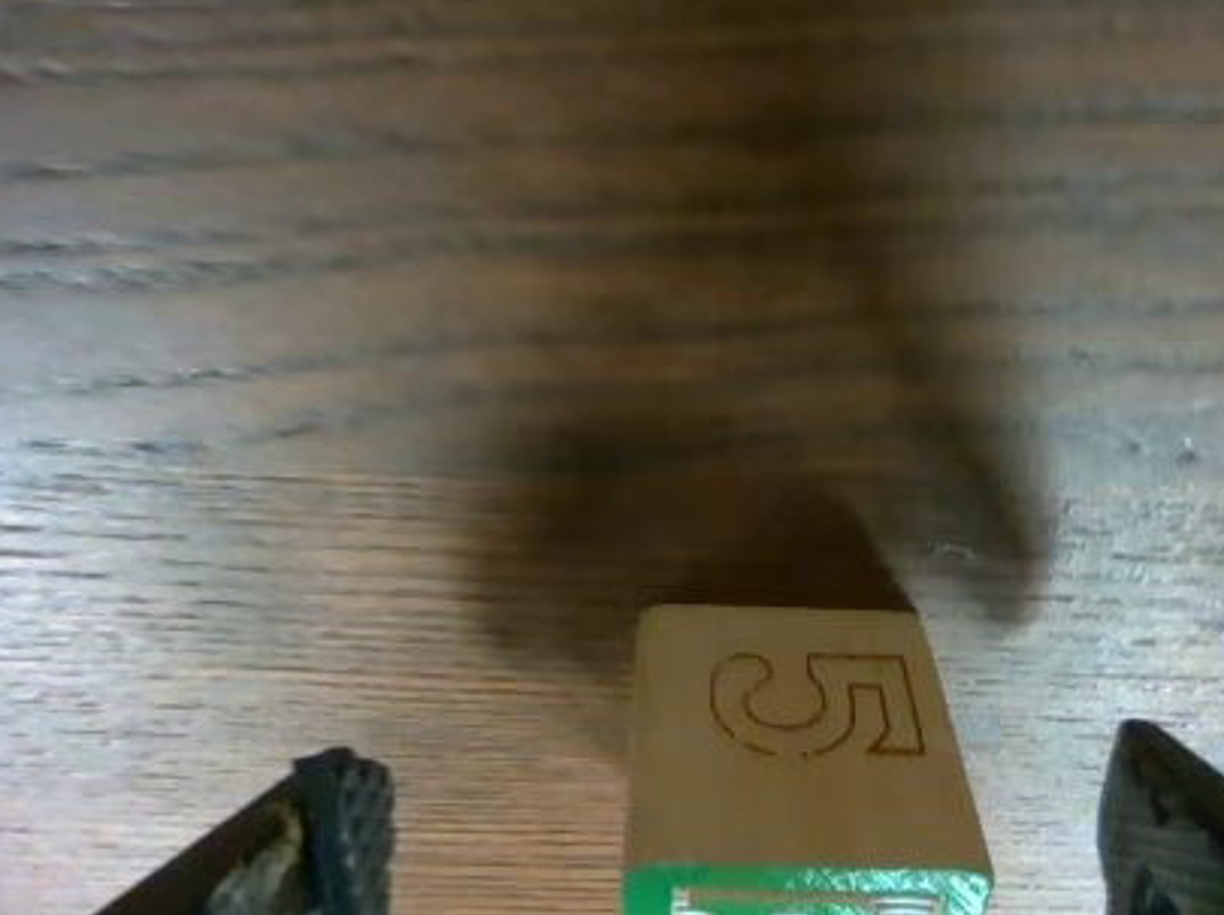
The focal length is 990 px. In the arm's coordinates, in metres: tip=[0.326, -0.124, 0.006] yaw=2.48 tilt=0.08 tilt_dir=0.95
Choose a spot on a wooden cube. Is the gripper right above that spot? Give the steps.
Wooden cube: pixel (808, 871)
Where the gripper would land: (701, 799)
Error right in the image ≈ 0.009 m
Error up in the image ≈ 0.010 m (measured in the arm's xy plane; from this camera angle, the point appears below the landing spot)
Image right, in the arm's axes = (cos(yaw), sin(yaw)) = (cos(2.48), sin(2.48)) = (-0.789, 0.614)
Image up, in the arm's axes = (-sin(yaw), cos(yaw)) = (-0.614, -0.789)
Move = error right × image right + error up × image up = 0.009 × (-0.789, 0.614) + 0.010 × (-0.614, -0.789) = (-0.013, -0.002) m
New position = tip + move = (0.326, -0.124) + (-0.013, -0.002) = (0.313, -0.126) m
Distance to move = √((-0.013)² + (-0.002)²) = 0.013 m
Lined up (within 0.02 m)? 0.013 < 0.02, so yes
